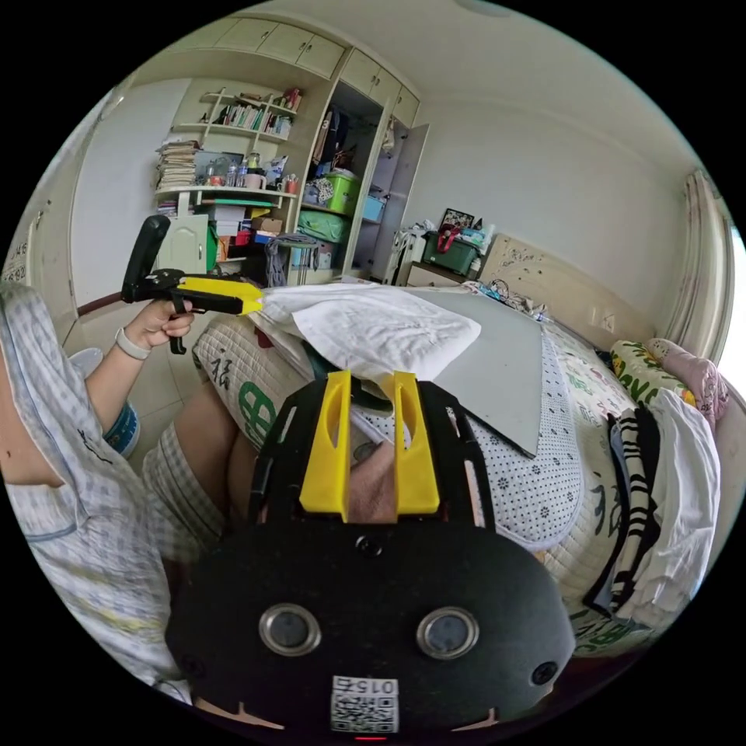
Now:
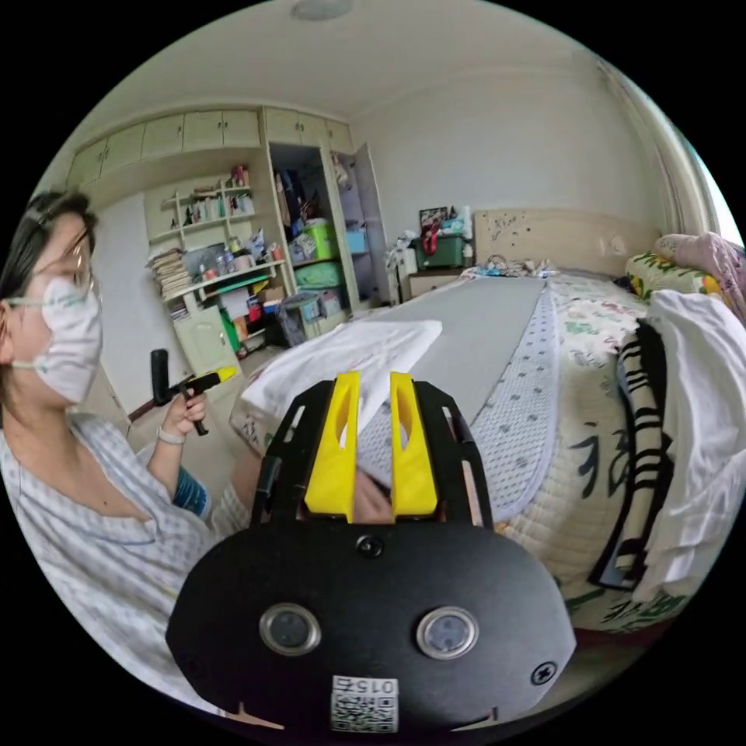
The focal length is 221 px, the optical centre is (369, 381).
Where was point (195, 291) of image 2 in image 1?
[192, 192]
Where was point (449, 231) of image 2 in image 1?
[468, 240]
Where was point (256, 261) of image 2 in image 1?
[267, 185]
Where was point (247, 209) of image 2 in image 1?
[282, 132]
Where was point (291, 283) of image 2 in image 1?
[292, 221]
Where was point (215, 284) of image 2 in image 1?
[216, 192]
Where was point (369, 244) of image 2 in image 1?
[383, 216]
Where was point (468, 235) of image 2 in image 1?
[483, 251]
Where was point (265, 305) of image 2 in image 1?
[257, 233]
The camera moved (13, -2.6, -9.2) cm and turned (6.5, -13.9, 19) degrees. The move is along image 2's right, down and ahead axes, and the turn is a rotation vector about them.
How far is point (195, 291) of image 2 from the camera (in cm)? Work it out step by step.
In image 1: (192, 192)
Lens distortion: too large to triangulate
Depth by eye ~ 153.9 cm
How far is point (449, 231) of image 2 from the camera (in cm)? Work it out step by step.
In image 1: (468, 240)
Lens distortion: too large to triangulate
Depth by eye ~ 183.0 cm
